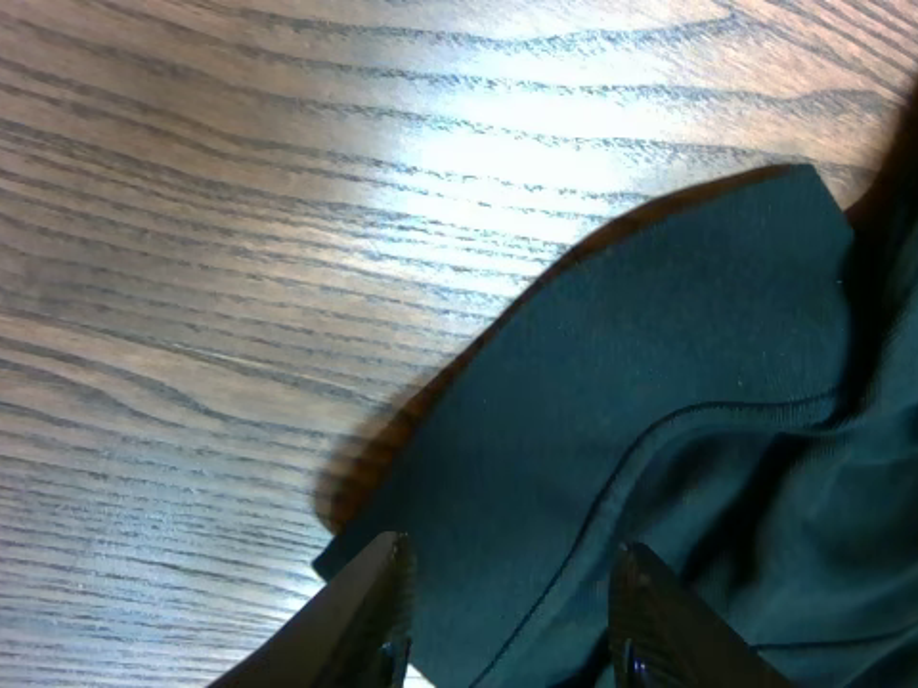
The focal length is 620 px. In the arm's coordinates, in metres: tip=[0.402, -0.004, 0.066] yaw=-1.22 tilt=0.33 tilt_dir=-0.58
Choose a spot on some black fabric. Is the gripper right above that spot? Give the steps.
Black fabric: pixel (792, 400)
Spot straight below the gripper: (440, 408)
Gap right in the image ≈ 0.099 m
Gap up in the image ≈ -0.003 m
Image right, in the arm's axes = (cos(yaw), sin(yaw)) = (cos(-1.22), sin(-1.22)) = (0.344, -0.939)
Image up, in the arm's axes = (-sin(yaw), cos(yaw)) = (0.939, 0.344)
Move = gap right × image right + gap up × image up = 0.099 × (0.344, -0.939) + (-0.003) × (0.939, 0.344) = (0.031, -0.094) m
Goal = tip + move = (0.402, -0.004) + (0.031, -0.094) = (0.433, -0.098) m
Distance to move = √(0.031² + (-0.094)²) = 0.099 m
Lined up (within 0.02 m)? 0.099 ≥ 0.02, so no
